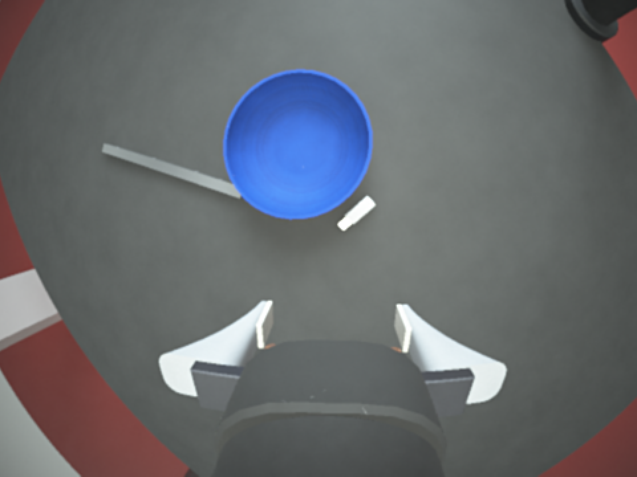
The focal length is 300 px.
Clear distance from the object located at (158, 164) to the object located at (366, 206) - 11 centimeters
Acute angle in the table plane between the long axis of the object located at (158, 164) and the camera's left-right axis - 18 degrees
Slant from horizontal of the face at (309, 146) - 0 degrees
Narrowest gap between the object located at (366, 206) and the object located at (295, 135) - 2 centimeters
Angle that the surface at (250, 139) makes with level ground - 40 degrees
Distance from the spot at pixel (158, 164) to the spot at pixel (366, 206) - 25 centimeters
